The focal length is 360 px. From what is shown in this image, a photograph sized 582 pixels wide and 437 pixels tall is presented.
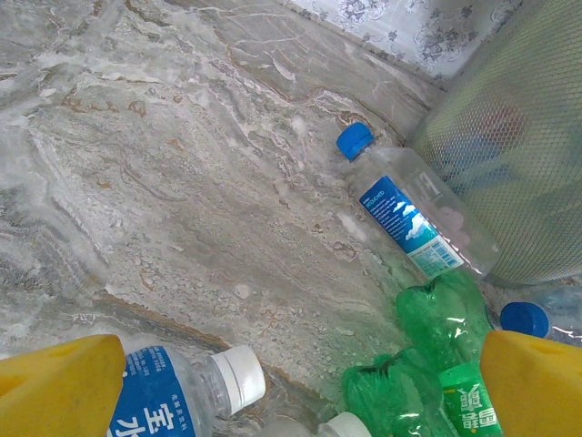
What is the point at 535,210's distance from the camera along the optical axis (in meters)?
0.267

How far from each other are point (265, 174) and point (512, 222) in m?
0.204

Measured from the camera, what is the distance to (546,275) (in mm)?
320

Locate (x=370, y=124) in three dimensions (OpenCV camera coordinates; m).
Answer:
(0.080, -0.101, 0.382)

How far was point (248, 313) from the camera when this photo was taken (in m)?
0.243

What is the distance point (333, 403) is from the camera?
0.237 meters

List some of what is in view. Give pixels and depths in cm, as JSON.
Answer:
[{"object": "green bottle", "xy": [427, 328], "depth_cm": 24.9}, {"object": "white-capped bottle", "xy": [186, 390], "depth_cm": 15.7}]

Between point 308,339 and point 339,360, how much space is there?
0.027m

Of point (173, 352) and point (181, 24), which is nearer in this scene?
point (173, 352)

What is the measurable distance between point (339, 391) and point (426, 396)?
0.201ft

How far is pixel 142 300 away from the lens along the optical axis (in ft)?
0.724

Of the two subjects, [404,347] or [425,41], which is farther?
[425,41]

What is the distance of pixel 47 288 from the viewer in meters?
0.205

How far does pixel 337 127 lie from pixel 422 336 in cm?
21.2

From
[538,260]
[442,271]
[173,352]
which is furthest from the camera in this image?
[538,260]

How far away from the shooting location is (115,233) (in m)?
0.233

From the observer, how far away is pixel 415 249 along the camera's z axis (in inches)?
11.35

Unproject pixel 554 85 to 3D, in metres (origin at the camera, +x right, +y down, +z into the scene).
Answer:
(0.164, -0.085, 0.223)
